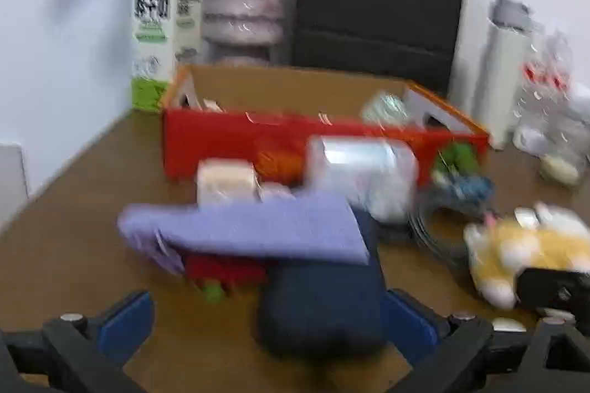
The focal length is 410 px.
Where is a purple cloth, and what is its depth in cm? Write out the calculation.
Location: (251, 229)
Endpoints: (124, 240), (357, 226)
Apparent size = sqrt((357 - 124)**2 + (240 - 226)**2) = 233 px
True size ~ 13.5 cm
Depth = focal length * true size / apparent size = 410 * 13.5 / 233 = 23.8 cm
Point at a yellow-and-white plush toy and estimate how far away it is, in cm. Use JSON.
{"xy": [533, 248], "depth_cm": 22.8}
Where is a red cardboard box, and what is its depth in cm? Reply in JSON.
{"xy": [227, 136], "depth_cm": 35.0}
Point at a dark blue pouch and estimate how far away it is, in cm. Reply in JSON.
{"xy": [323, 298], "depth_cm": 20.5}
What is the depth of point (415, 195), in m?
0.343
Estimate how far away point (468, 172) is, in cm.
38.6
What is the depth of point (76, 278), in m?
0.241
